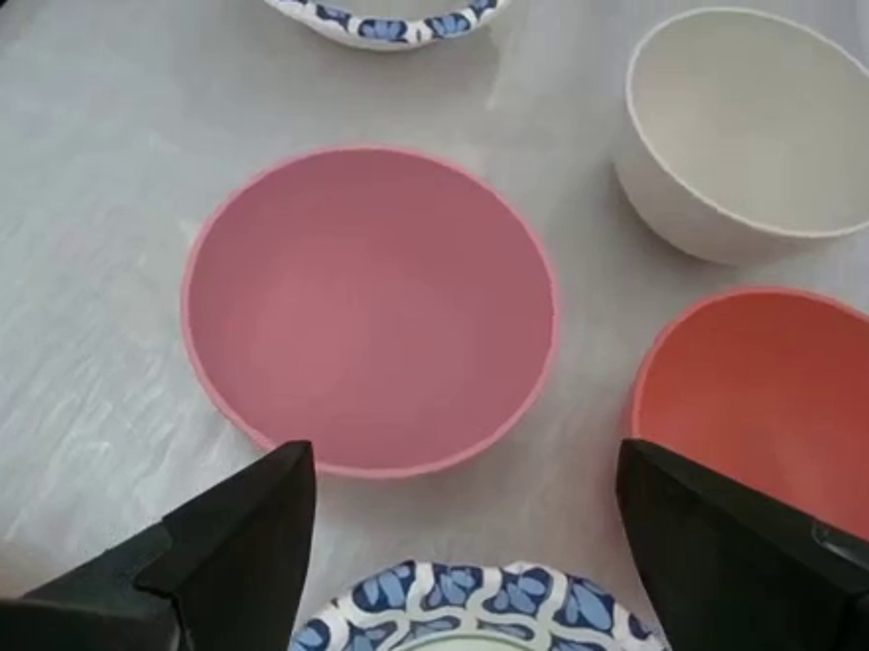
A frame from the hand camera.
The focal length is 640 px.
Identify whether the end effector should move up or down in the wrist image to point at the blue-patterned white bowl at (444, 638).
Down.
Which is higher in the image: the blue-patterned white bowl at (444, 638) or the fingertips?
The fingertips.
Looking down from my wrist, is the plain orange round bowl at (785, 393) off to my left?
No.
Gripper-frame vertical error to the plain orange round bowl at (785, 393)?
2.9 inches down.
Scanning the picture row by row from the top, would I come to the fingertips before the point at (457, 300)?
No.
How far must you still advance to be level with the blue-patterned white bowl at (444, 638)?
About 4.9 inches.
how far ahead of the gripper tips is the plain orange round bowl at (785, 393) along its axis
About 8.2 inches.
